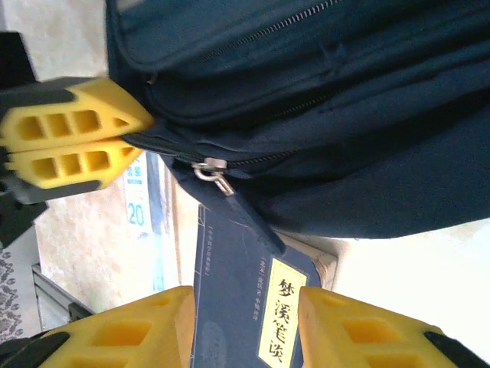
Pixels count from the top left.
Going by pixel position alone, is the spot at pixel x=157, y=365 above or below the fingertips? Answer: below
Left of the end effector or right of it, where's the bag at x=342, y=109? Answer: right
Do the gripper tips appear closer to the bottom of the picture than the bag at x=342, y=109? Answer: yes
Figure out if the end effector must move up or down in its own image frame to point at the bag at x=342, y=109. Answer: up
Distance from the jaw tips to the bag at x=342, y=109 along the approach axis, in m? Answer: 0.064
